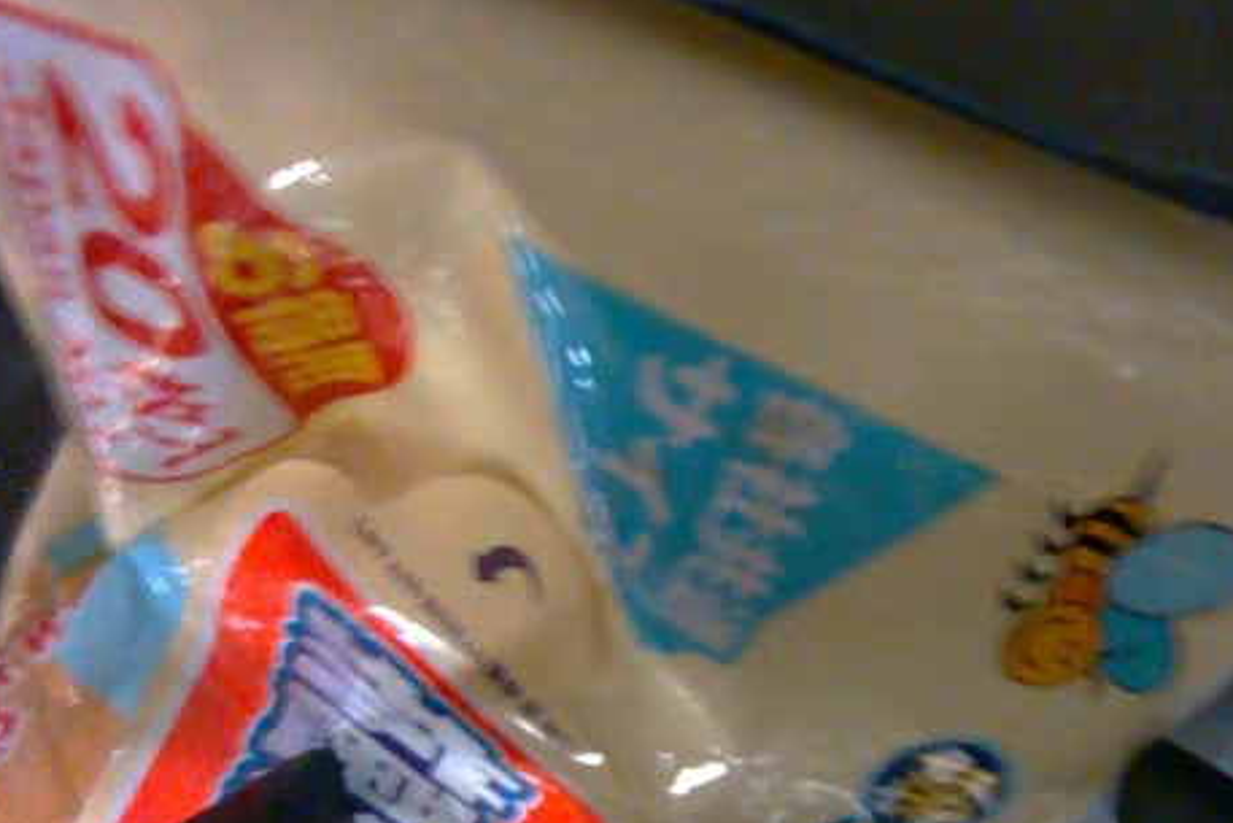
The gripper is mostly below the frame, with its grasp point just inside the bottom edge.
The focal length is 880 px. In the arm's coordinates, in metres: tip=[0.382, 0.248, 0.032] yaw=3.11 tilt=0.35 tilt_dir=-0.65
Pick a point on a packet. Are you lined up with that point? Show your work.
Packet: at (732, 530)
Going straight down, the gripper lands at: (735, 791)
Offset right in the picture ≈ 0.001 m
Offset up in the picture ≈ 0.032 m
Picture right, in the arm's axes = (cos(yaw), sin(yaw)) = (cos(3.11), sin(3.11)) = (-1.000, 0.032)
Picture up, in the arm's axes = (-sin(yaw), cos(yaw)) = (-0.032, -1.000)
Move = offset right · picture right + offset up · picture up = 0.001 · (-1.000, 0.032) + 0.032 · (-0.032, -1.000) = (-0.002, -0.032) m
Goal = tip + move = (0.382, 0.248) + (-0.002, -0.032) = (0.380, 0.216) m
Distance to move = √((-0.002)² + (-0.032)²) = 0.032 m
Lined up (within 0.02 m)? 0.032 ≥ 0.02, so no
